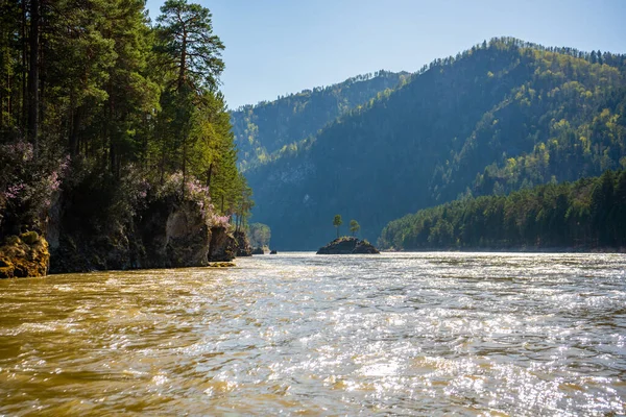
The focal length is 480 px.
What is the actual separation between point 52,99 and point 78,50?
191 inches

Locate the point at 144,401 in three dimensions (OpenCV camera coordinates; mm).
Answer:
(-2054, 2359, 5820)

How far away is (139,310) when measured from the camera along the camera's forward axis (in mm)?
13750

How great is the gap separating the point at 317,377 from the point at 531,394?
2913 mm

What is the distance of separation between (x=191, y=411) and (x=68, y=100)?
3012cm

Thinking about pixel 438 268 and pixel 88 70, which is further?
pixel 438 268

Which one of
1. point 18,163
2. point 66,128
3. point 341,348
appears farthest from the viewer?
point 66,128

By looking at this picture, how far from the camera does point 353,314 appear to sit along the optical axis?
1362 cm

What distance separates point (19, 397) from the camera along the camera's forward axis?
19.2ft

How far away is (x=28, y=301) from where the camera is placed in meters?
14.6

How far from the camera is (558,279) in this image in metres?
27.6

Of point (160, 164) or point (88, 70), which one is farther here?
point (160, 164)

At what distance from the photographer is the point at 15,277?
76.9 feet

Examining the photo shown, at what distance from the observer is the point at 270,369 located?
293 inches

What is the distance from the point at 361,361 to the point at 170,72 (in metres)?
47.7

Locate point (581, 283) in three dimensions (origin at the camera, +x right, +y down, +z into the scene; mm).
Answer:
(14147, 3928, 25141)

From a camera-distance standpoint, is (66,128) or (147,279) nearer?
(147,279)

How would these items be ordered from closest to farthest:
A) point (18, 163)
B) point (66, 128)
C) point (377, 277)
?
point (18, 163), point (377, 277), point (66, 128)

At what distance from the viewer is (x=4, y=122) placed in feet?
99.7

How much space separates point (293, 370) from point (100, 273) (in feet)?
87.0

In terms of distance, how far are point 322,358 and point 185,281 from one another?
17808 millimetres

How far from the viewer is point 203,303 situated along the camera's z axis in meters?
15.5

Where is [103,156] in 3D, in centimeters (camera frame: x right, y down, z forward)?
(-1783, -440, 4069)
